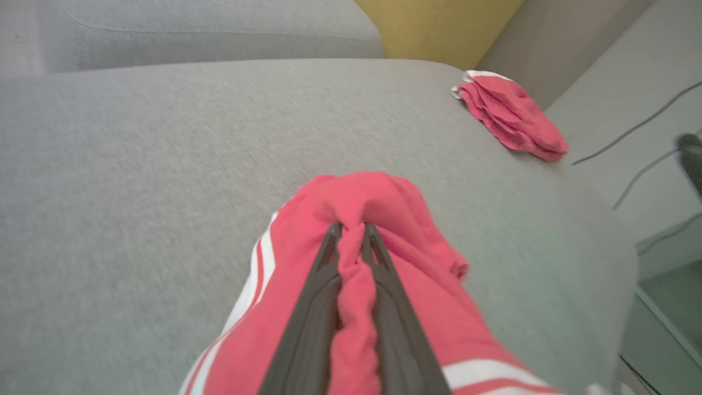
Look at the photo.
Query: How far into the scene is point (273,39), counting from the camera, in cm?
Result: About 43.3 centimetres from the camera.
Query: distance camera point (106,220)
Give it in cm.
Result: Close to 13.8 centimetres.
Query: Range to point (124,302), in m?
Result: Its depth is about 0.122 metres.
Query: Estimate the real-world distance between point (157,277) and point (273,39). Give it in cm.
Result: About 43.5 centimetres, straight-line.
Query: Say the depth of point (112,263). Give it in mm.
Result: Somewhere near 128 millimetres.
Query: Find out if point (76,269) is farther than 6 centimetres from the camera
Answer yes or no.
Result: Yes.
